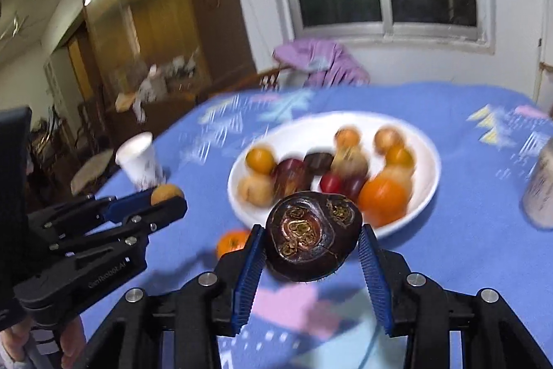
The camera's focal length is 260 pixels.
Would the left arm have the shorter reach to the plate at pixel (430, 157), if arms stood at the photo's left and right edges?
no
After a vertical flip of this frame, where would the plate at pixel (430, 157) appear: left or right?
right
